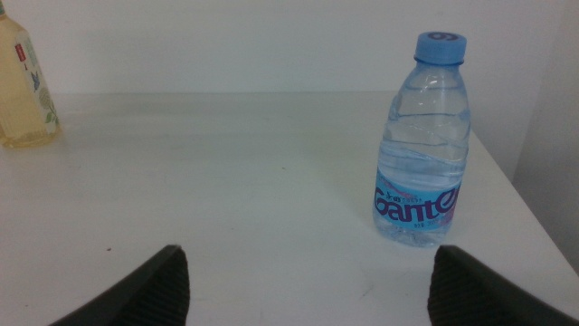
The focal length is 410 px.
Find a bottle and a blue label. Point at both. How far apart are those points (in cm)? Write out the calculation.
Bottle: pixel (427, 128), depth ≈ 28.7 cm
Blue label: pixel (417, 209), depth ≈ 31.3 cm
Offset across the image ≈ 6.0 cm
Depth offset = 31.3 − 28.7 = 2.6 cm
Distance = √(offset across the image² + depth offset²) = √(6.0² + 2.6²) = 6.5 cm
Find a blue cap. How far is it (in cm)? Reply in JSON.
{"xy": [441, 46], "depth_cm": 26.0}
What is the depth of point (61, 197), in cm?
40.4
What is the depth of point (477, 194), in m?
0.410
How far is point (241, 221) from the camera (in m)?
0.372
